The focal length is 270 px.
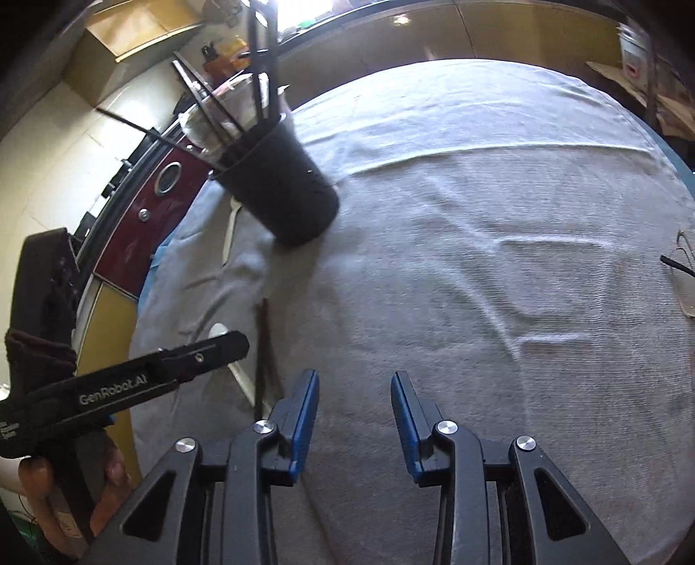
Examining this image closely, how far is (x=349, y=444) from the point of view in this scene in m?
0.146

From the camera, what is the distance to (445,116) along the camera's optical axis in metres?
0.239

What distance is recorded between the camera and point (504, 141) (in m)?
0.187

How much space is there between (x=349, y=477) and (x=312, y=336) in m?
0.102

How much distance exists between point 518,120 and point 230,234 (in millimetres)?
373

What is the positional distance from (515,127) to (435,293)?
0.691 feet

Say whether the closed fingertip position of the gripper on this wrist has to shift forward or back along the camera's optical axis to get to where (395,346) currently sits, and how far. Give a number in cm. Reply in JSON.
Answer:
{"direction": "forward", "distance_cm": 3.2}

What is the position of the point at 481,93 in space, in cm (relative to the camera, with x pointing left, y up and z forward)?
(-17.1, 28.1, 23.6)

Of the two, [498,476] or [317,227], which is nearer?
[498,476]

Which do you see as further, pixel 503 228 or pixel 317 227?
pixel 317 227

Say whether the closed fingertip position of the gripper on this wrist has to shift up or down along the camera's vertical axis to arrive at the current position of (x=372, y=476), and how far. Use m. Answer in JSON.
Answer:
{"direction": "down", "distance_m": 0.062}

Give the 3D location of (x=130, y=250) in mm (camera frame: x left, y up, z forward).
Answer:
(471, 118, 413)

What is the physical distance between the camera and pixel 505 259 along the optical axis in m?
0.149

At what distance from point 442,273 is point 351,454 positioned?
0.127m

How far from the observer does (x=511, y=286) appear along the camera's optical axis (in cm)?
14.1

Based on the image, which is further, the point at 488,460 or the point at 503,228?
the point at 503,228

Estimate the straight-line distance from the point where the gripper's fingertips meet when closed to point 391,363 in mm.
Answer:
36

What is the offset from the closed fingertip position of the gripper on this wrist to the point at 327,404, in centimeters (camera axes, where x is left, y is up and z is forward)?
(1.7, -2.7, 3.5)

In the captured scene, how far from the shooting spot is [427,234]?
0.184 m

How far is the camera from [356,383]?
161 millimetres

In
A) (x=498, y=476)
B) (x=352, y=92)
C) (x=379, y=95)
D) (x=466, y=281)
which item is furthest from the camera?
(x=352, y=92)

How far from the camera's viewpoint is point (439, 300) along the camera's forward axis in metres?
0.159

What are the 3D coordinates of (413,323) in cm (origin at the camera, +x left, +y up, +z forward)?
(-3.8, -1.1, 16.2)

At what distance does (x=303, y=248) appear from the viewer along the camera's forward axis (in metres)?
0.236

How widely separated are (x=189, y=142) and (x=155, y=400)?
670 mm

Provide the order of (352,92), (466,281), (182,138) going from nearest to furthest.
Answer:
(466,281) → (352,92) → (182,138)

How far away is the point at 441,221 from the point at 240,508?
0.199 meters
